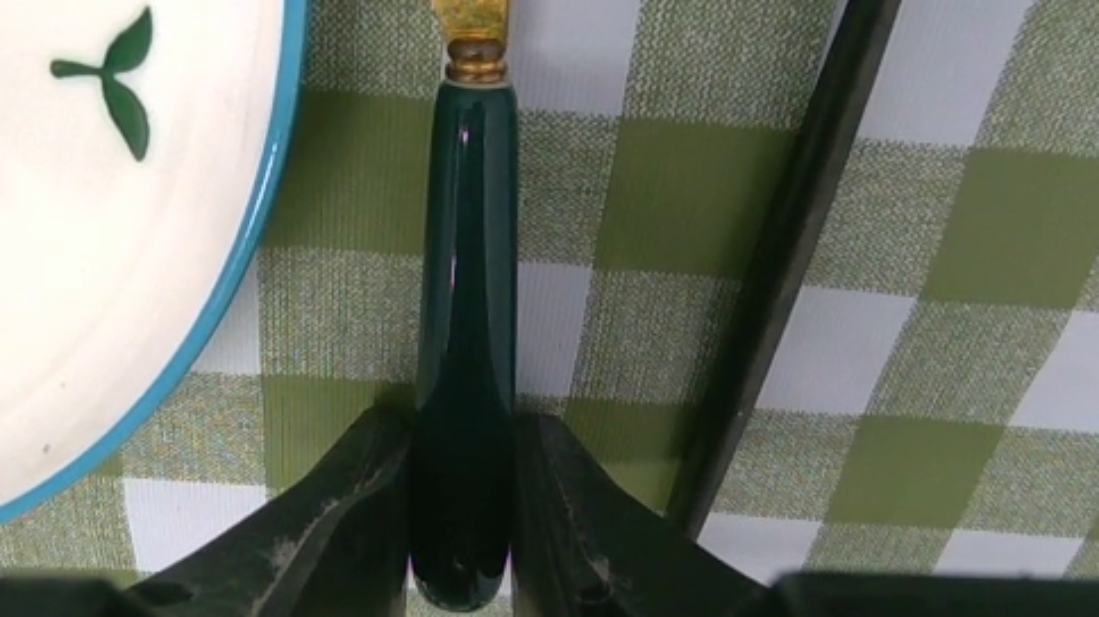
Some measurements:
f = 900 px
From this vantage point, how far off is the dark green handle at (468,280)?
about 4.6 in

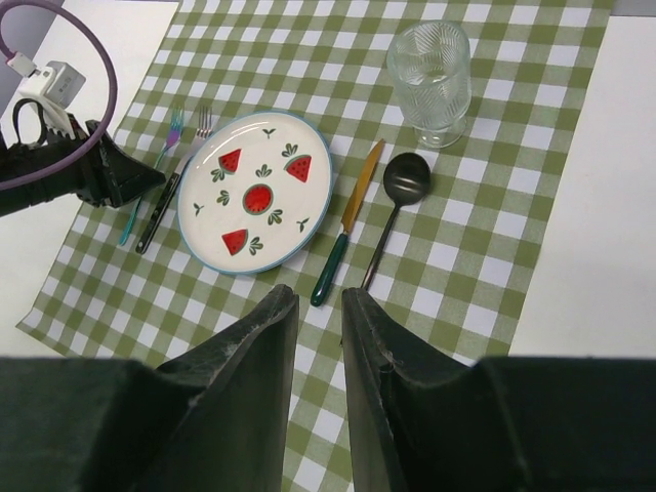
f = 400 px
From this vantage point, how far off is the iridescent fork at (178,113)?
about 22.7 in

